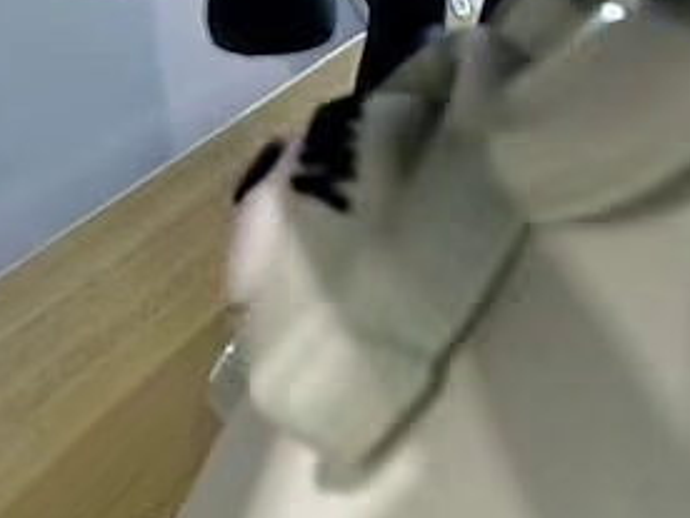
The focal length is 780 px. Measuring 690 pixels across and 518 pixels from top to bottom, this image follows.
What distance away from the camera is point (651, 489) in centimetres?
7.2

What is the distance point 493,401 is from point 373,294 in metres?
0.017

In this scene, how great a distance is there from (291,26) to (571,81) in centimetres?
6.1

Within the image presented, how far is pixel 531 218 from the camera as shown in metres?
0.077

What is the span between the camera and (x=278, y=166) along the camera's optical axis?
8.9cm

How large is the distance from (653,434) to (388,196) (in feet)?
0.112

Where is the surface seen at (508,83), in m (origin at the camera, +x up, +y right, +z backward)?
(0.019, 0.017, -0.081)

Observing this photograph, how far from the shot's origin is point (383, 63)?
120 mm

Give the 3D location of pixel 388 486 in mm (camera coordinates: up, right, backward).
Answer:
(-25, 5, -85)

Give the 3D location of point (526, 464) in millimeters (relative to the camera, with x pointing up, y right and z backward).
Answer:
(-21, 18, -78)

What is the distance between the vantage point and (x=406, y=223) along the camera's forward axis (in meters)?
0.080

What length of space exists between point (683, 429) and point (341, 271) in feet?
0.118

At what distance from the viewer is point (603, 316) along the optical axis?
0.072 m

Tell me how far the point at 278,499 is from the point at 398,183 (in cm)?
3.9

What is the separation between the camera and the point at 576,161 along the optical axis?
0.072m

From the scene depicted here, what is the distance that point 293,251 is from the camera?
0.274 ft

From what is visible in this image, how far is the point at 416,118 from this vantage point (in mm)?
83
